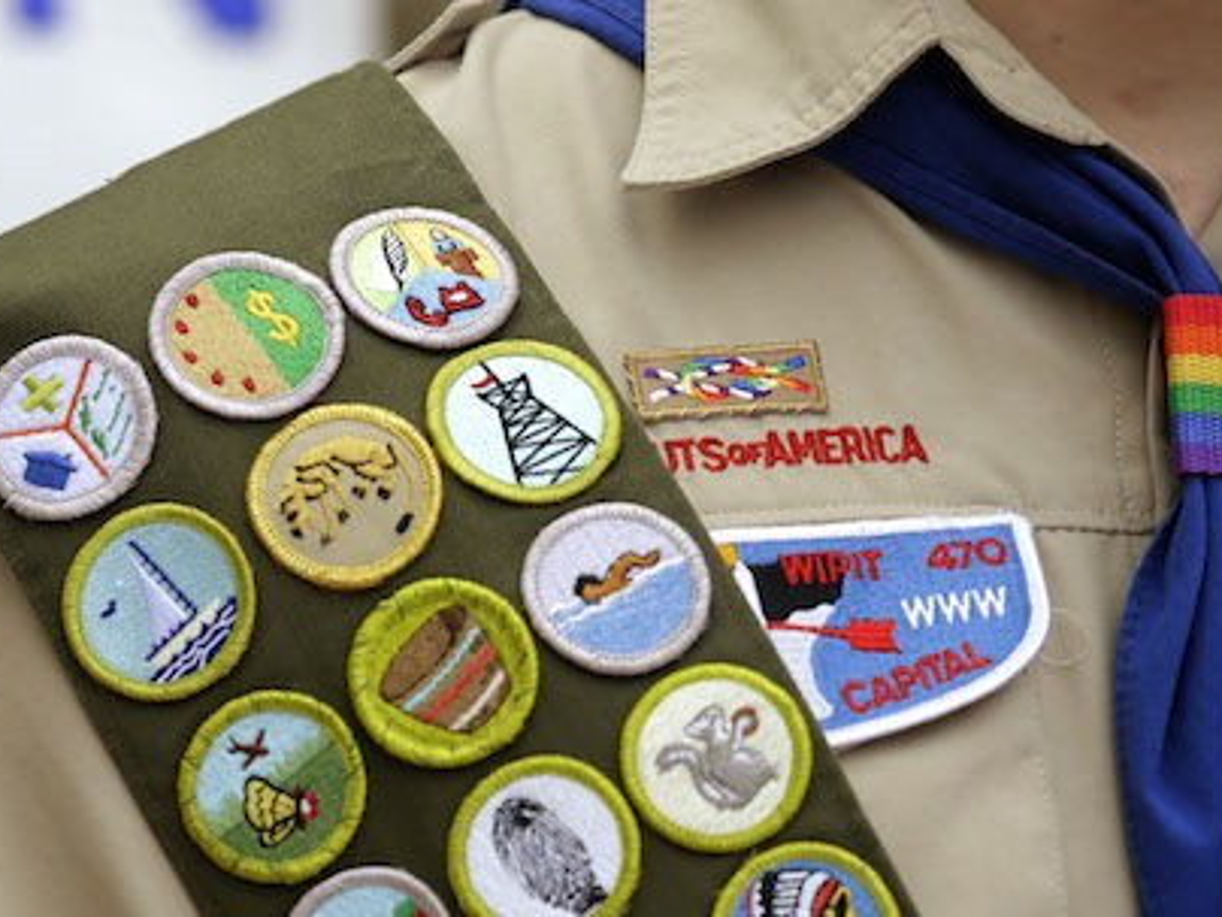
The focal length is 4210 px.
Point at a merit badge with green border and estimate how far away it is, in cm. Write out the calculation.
Position in the image: (158, 603)
Endpoints: (107, 685), (213, 519)
Size in the image = √((213 - 107)² + (685 - 519)²) = 197 px
Physical size ≈ 3.8 cm
Depth = focal length · physical size / size in the image = 4210 · 3.8 / 197 = 81.2 cm
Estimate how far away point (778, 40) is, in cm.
90.5
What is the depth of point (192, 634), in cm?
81.2
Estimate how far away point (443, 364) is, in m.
0.849
